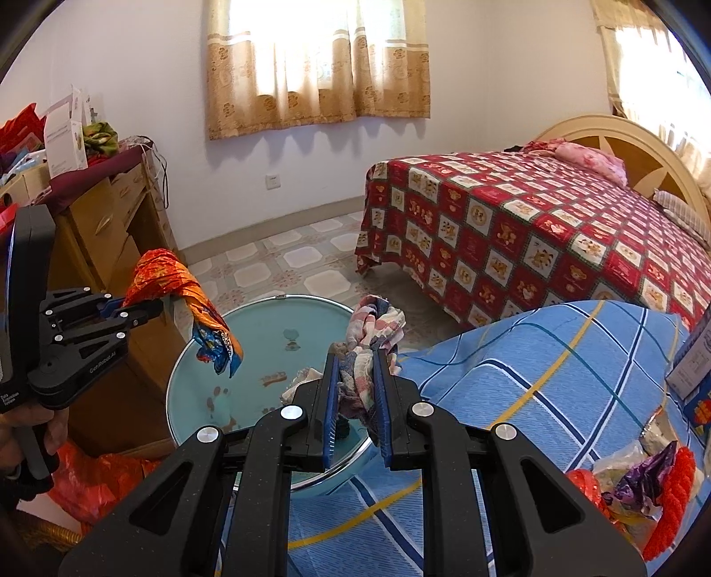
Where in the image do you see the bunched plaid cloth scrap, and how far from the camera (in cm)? 376,329, 13.3 centimetres
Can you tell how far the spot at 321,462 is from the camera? Around 6.0 centimetres.
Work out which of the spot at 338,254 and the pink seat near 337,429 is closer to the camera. I can't answer that: there isn't a pink seat in the photo.
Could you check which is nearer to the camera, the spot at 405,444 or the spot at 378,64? The spot at 405,444, it seems.
